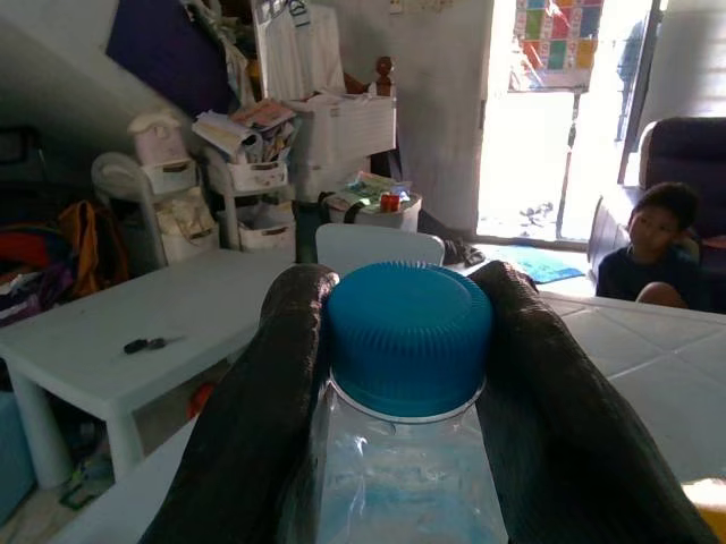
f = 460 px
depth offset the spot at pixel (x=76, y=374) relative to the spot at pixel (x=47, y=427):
-0.202 m
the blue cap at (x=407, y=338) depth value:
0.071 m
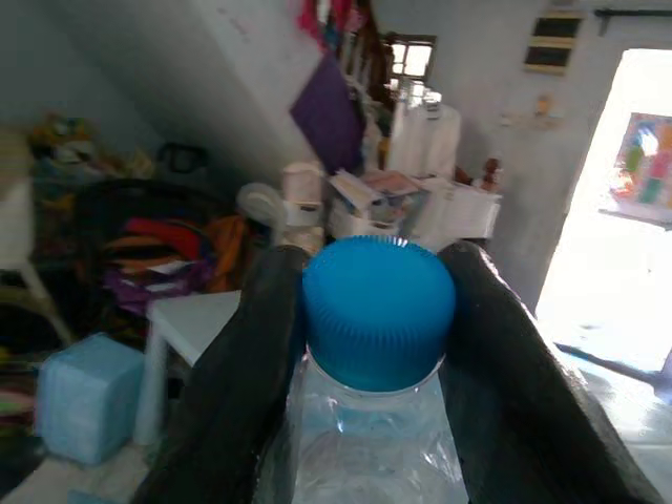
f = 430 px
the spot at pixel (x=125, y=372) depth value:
1.057 m
